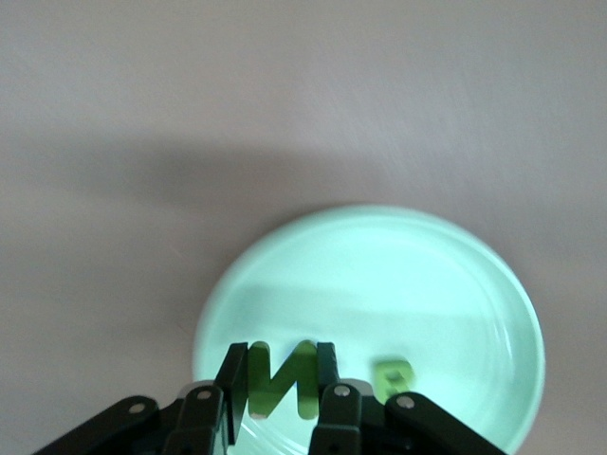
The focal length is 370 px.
The distance from the camera to the green letter @ (392, 375) is 8.9 inches.
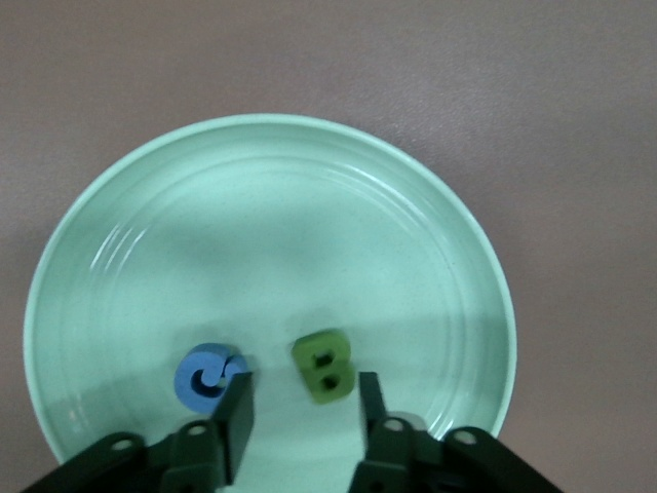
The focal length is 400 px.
The distance from the camera to the round blue letter @ (208, 377) is 7.0 inches.
